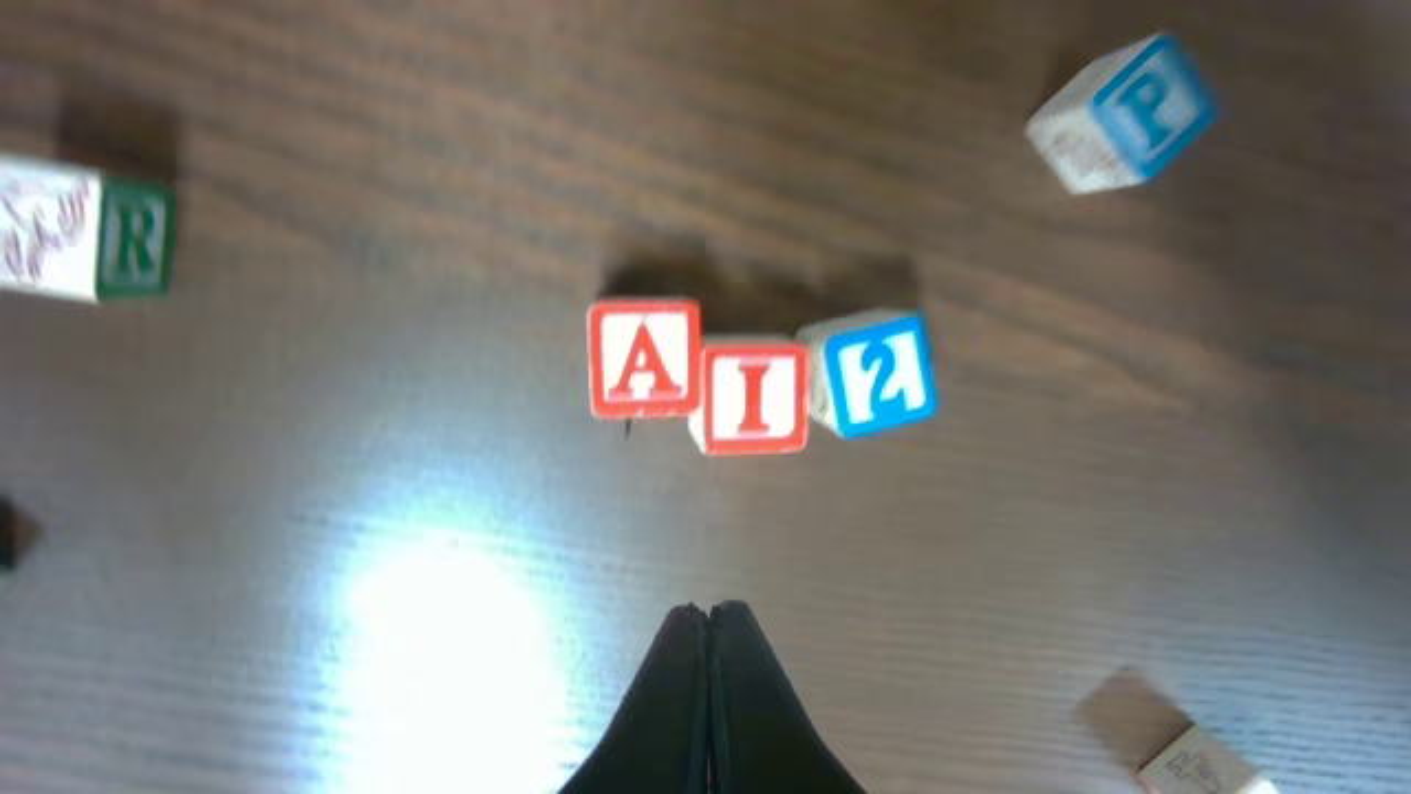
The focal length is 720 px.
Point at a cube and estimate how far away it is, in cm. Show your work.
Position in the image: (874, 395)
Edges: (858, 316), (879, 431)
Apparent span = sqrt((879 - 858)^2 + (431 - 316)^2) = 117 px
True span: about 3.3 cm
Depth = focal length * true span / apparent span = 720 * 3.3 / 117 = 20.3 cm
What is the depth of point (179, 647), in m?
0.218
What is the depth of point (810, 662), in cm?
24.7
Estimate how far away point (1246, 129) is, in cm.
23.7
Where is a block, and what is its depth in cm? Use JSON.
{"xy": [1129, 113], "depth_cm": 19.9}
